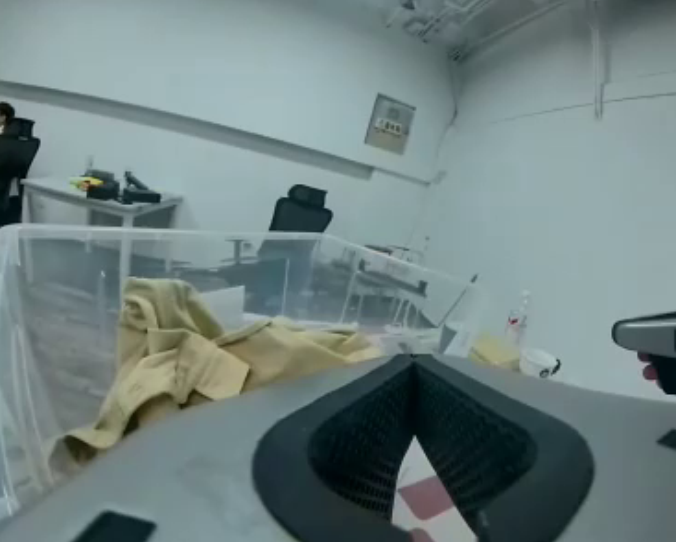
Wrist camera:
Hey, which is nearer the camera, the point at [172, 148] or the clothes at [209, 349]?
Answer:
The closer one is the clothes at [209, 349].
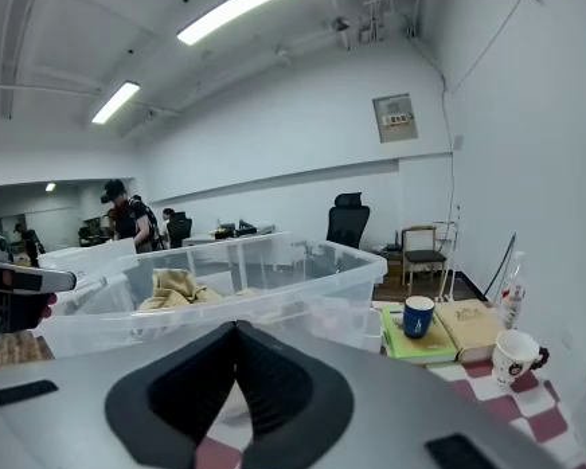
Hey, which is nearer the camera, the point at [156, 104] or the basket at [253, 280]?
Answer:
The closer one is the basket at [253, 280].
